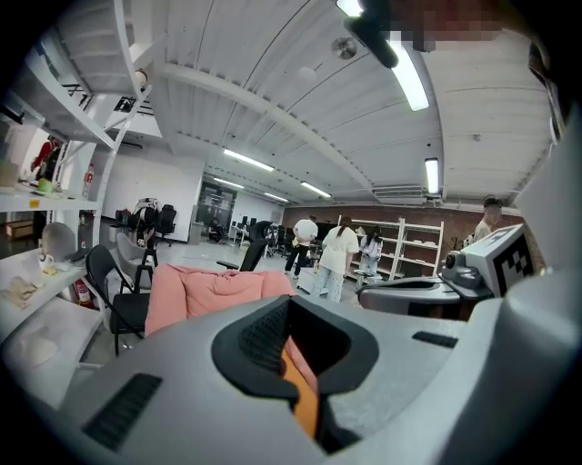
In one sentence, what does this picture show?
It shows a fisheye view from a gripper-mounted camera of a workshop-like room with people, shelves, chairs and pink fabric.
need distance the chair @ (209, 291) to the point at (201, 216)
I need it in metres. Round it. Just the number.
5.0
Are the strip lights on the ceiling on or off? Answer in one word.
On
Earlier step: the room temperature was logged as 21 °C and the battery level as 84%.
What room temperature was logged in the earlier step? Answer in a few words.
21 °C
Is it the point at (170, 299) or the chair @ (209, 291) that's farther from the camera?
chair @ (209, 291)
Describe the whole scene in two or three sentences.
A wide-angle view shows a large indoor workspace with a white ceiling, strip lights and shelving. Several people stand in the background, and there are chairs and a piece of pink fabric nearer the camera. Grey and black parts of the gripper fill the foreground.
